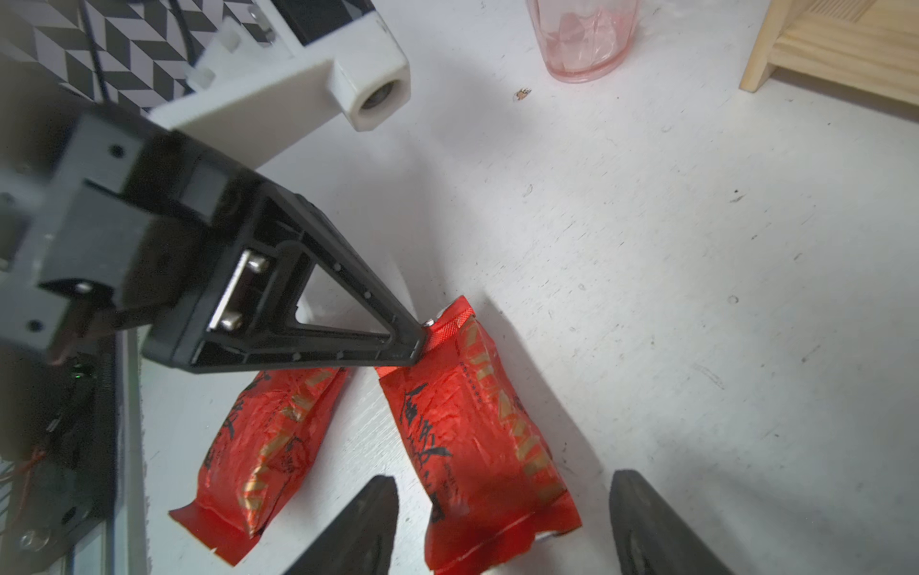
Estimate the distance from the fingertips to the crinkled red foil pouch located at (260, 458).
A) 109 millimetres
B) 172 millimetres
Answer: A
